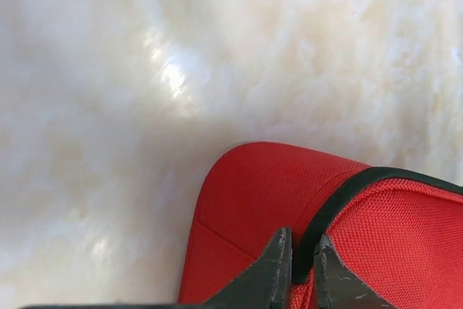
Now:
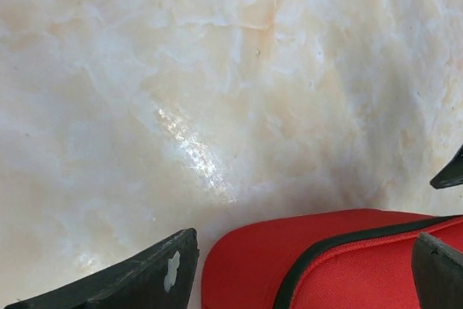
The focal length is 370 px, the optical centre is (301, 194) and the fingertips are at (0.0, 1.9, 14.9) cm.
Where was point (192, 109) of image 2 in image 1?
[211, 6]
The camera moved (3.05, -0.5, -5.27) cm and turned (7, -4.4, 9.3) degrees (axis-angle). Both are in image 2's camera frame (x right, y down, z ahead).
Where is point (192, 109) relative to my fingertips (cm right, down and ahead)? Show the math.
Same point in image 1: (211, 6)
Lens distortion: small
Corrected for the turn = (211, 6) rotated by (-7, 4.4, -9.3) degrees = (221, 76)
Shift in y = 76 - 109 = -33 px
Pixels from centre = 76 - 194 = -118 px
Depth = (focal length * move down - pixels from centre * move ahead) / shift = (370 * (-0.5) - (-118) * (-5.27)) / (-33) = (-185 - 621.86) / (-33) = -806.86 / (-33) = 24.5 cm
Right of the camera = (x - centre x) * depth / focal length = (192 - 301) * 24.5 / 370 = -7.2 cm
Down from the camera = (y - centre y) * depth / focal length = (109 - 194) * 24.5 / 370 = -5.6 cm
From the fingertips = (right, down, depth) - fingertips = (-7.2, -5.6, 24.5) - (0.0, 1.9, 14.9) = (-7.2, -7.5, 9.6) cm
Would the fingertips close on that exact spot? no
